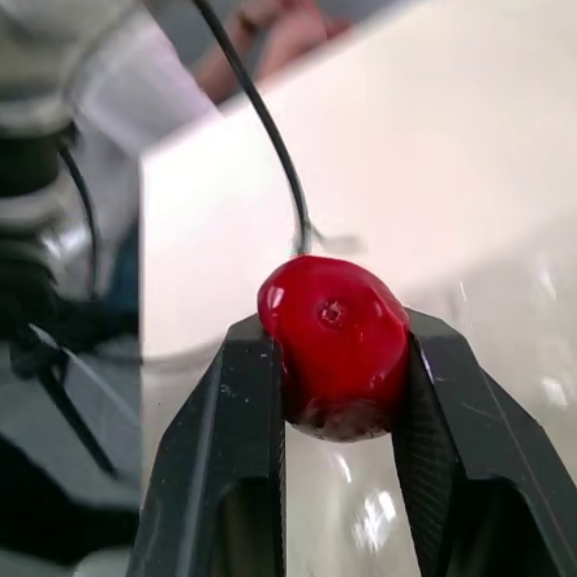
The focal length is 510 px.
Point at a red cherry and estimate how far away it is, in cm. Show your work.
Pixel: (335, 319)
Opposite edges: (319, 257), (364, 436)
Apparent size = √((364 - 319)² + (436 - 257)²) = 185 px
Real size ≈ 3.0 cm
Distance from the camera = focal length × real size / apparent size = 510 × 3.0 / 185 = 8.3 cm
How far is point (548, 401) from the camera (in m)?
0.222
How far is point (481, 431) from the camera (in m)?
0.062
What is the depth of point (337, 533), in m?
0.228
